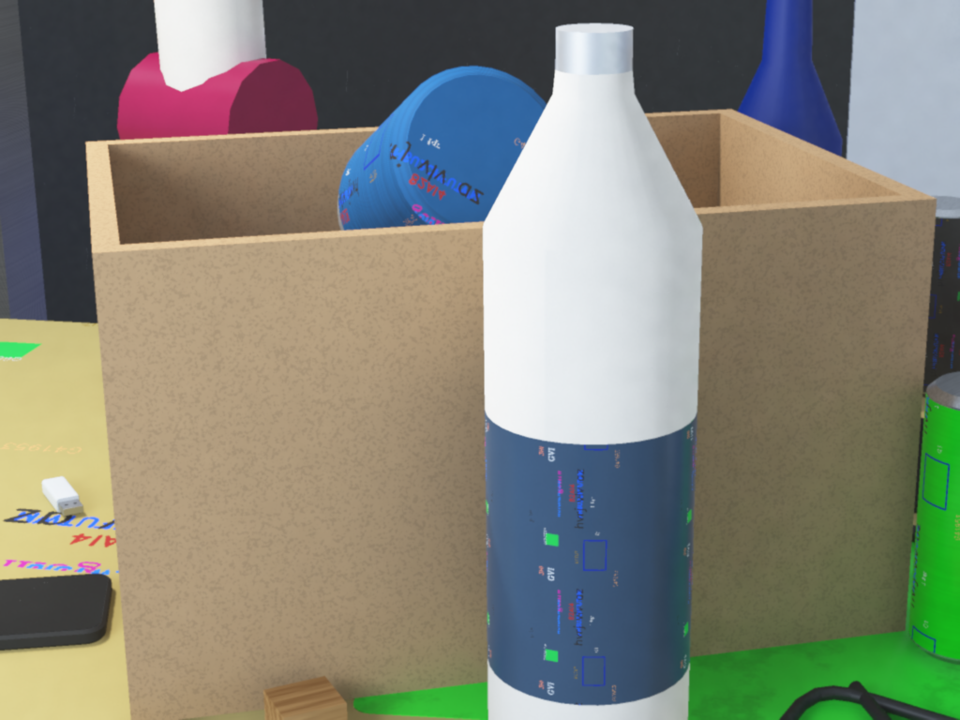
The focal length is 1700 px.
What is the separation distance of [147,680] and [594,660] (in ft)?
0.686

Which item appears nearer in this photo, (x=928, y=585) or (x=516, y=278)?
(x=516, y=278)

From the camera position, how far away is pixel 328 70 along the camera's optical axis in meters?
3.526

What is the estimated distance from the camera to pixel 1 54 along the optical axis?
6.931ft

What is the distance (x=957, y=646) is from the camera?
0.806 metres

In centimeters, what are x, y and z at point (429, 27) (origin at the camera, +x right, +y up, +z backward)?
(-10.7, 71.2, -363.0)

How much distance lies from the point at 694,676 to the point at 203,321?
11.34 inches

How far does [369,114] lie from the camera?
360.5cm

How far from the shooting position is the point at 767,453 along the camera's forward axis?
2.623ft

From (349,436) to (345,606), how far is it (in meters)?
0.082

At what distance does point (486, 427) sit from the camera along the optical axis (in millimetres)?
704

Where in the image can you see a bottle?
(591, 405)

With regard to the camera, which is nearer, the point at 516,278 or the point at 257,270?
the point at 516,278

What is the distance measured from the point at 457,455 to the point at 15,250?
1540 millimetres

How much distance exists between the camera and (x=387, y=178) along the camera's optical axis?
2.649 ft

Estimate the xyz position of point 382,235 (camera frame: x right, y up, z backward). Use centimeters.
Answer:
(-4.2, 5.3, -72.6)

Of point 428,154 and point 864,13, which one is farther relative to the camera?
point 864,13

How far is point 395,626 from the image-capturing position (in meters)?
0.782
